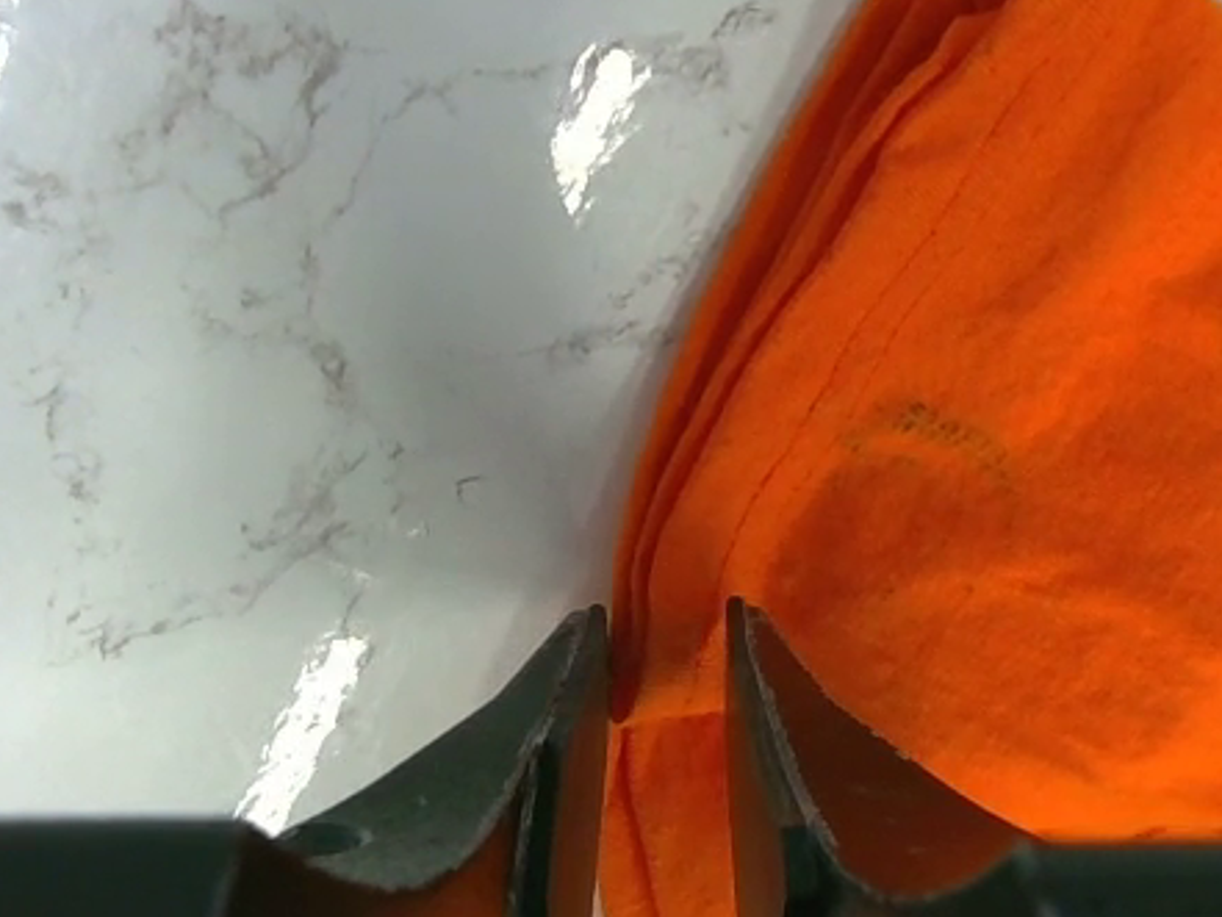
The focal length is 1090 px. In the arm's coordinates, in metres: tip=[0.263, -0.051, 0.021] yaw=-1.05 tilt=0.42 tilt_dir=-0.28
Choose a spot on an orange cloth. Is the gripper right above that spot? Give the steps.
Orange cloth: at (1104, 405)
Where the gripper would land: (656, 629)
Gap right in the image ≈ 0.066 m
Gap up in the image ≈ 0.023 m
Image right, in the arm's axes = (cos(yaw), sin(yaw)) = (cos(-1.05), sin(-1.05)) = (0.498, -0.867)
Image up, in the arm's axes = (-sin(yaw), cos(yaw)) = (0.867, 0.498)
Move = gap right · image right + gap up · image up = 0.066 · (0.498, -0.867) + 0.023 · (0.867, 0.498) = (0.053, -0.046) m
Target = tip + move = (0.263, -0.051) + (0.053, -0.046) = (0.316, -0.097) m
Length of the move = √(0.053² + (-0.046)²) = 0.070 m
Lined up (within 0.02 m)? 0.070 ≥ 0.02, so no
